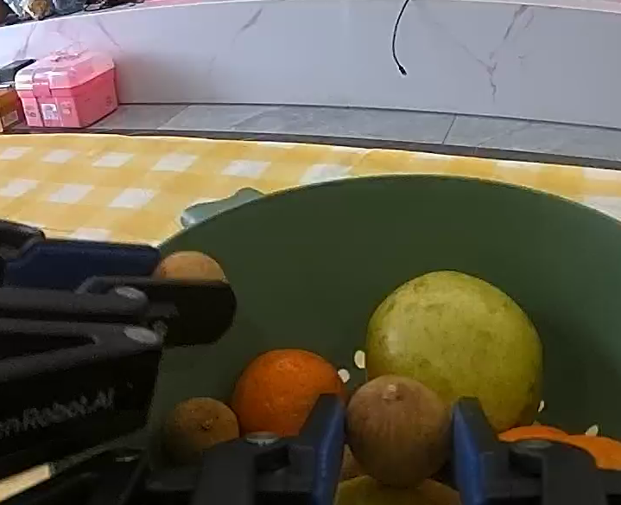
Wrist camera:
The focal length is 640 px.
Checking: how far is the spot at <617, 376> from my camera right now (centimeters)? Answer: Approx. 20.8 cm.
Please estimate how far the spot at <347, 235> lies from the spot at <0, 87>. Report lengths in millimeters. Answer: Approx. 2052 mm.
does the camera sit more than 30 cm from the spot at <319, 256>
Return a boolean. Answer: False
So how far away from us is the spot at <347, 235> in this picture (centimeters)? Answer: Approx. 25.3 cm.
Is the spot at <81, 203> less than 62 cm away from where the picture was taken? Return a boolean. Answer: True
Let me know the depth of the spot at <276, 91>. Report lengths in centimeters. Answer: Approx. 175.2 cm.
